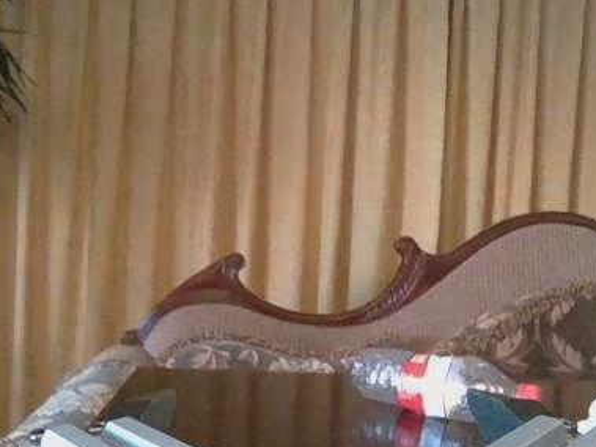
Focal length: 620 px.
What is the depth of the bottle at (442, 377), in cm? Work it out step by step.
True span ≈ 6.3 cm
Opposite edges: (439, 416), (444, 356)
Span in pixels = sqrt((444 - 439)^2 + (416 - 356)^2) = 60 px
Distance from the camera = focal length * true span / span in pixels = 620 * 6.3 / 60 = 65.1 cm
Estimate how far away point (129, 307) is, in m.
2.502
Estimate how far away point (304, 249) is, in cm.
252.7
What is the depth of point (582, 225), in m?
2.048
